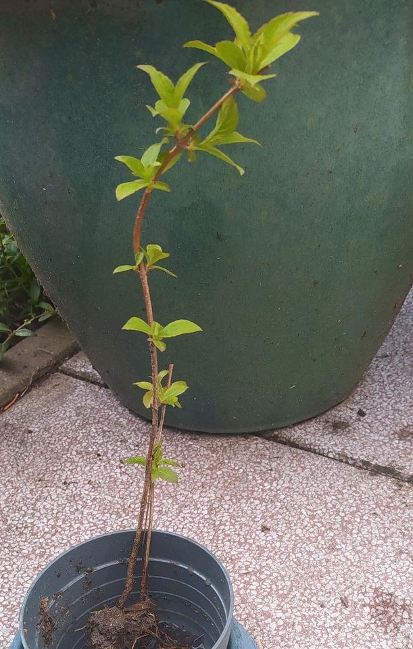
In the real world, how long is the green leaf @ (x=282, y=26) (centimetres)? 4.5
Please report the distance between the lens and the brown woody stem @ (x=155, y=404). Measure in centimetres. 84.5
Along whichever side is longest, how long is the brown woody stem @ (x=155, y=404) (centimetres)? 44.8
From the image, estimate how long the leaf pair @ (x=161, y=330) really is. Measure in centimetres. 6.0
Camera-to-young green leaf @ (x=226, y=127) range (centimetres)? 72.1
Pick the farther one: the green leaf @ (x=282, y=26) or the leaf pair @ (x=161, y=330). leaf pair
